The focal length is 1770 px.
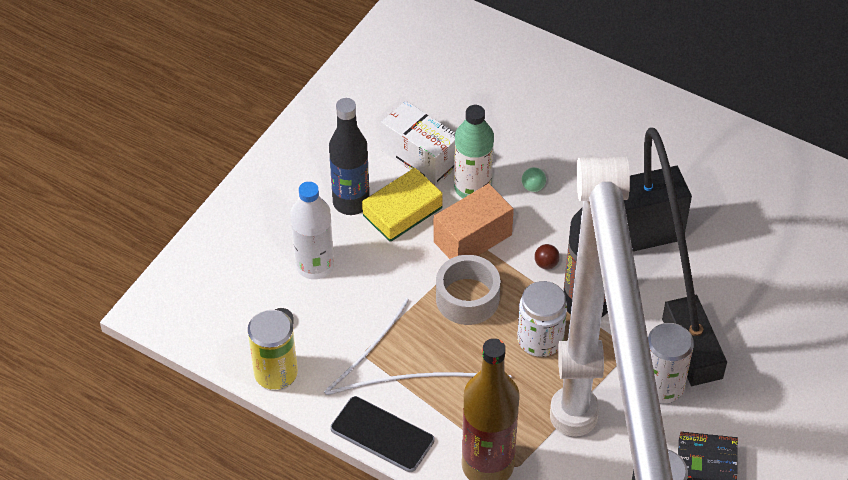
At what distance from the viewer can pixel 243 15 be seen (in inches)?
160.66

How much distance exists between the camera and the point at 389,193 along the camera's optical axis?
110.49 inches

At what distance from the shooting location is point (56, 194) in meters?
3.76

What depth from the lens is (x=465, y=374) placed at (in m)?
2.64

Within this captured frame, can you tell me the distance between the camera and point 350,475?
3.35 metres

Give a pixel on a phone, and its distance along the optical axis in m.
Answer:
(382,434), 2.573 m

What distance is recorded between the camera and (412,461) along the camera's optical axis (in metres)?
2.54

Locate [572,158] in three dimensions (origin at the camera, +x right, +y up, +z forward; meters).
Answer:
(0.244, 0.134, 2.900)

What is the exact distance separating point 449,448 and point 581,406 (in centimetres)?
20.2

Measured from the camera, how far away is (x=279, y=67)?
3.98 metres

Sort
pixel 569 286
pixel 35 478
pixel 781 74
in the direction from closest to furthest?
1. pixel 569 286
2. pixel 781 74
3. pixel 35 478

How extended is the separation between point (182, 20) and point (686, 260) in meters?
1.89

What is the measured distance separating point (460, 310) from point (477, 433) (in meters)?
0.30

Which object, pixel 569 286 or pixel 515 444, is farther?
pixel 569 286

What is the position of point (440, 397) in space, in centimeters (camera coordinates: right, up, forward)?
(2.4, -23.3, 261.9)

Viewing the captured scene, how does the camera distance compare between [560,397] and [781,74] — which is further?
[781,74]

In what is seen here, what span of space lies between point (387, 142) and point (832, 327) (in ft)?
2.51

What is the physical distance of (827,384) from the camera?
8.640 feet
